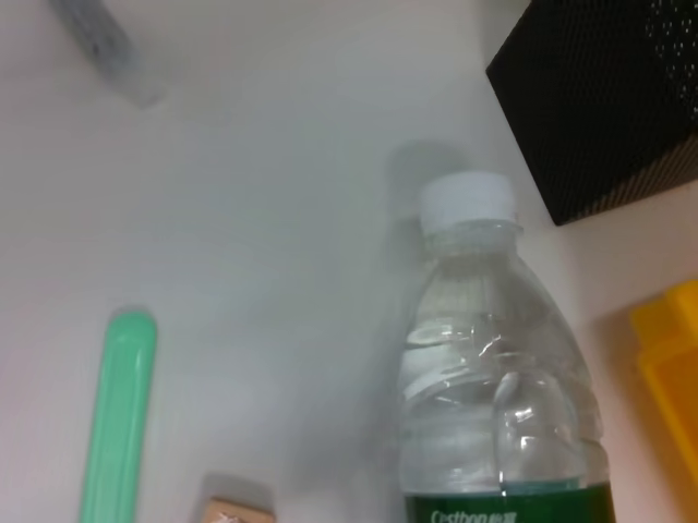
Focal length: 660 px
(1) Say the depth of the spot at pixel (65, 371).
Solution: I'd estimate 21.4 centimetres.
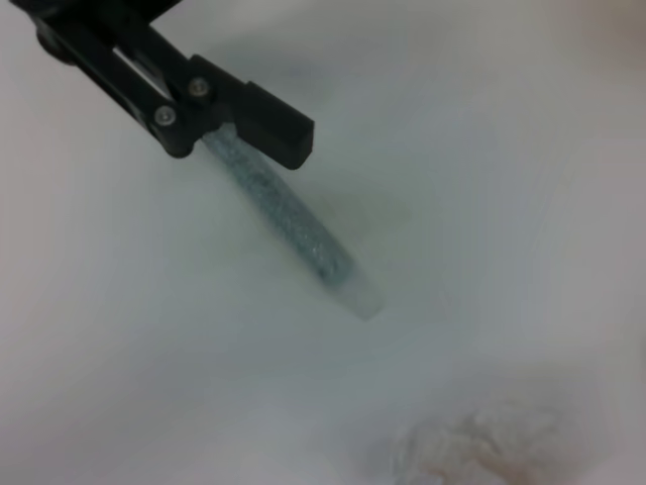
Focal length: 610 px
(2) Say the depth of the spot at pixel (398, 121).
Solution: I'd estimate 24.5 centimetres.
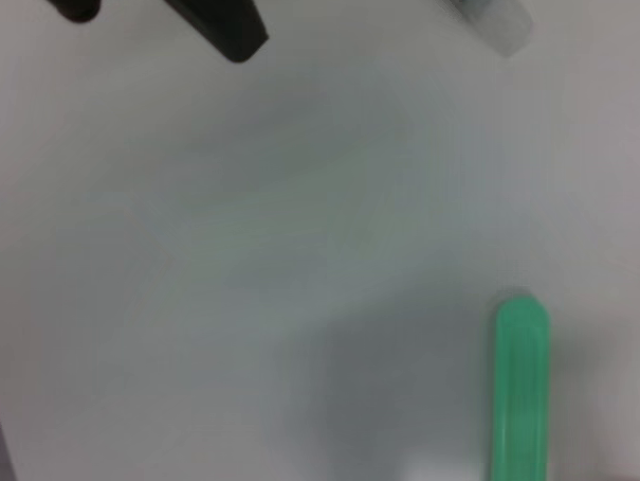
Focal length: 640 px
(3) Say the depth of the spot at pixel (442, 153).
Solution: I'd estimate 20.0 centimetres.
